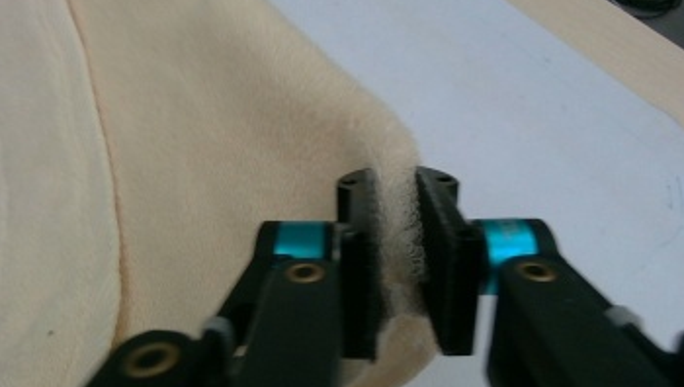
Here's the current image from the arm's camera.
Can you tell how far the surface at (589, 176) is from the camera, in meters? 0.216m
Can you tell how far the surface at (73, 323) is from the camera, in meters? 0.182m
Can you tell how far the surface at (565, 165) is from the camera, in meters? 0.220m
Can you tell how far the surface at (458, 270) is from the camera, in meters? 0.079m
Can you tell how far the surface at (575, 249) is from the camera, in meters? 0.199m
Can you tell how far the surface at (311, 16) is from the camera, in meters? 0.281m
